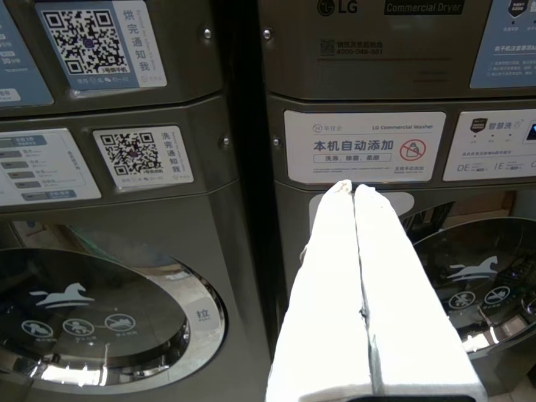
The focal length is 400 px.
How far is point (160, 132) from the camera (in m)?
0.484
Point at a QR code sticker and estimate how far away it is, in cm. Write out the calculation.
Pixel: (130, 147)
Endpoints: (107, 155), (158, 151)
Size in pixels = √((158 - 107)² + (155 - 151)²) = 51 px
Real size ≈ 6.2 cm
Depth = focal length × real size / size in pixels = 400 × 6.2 / 51 = 48.6 cm
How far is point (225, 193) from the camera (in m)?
0.586
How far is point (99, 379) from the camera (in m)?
0.881
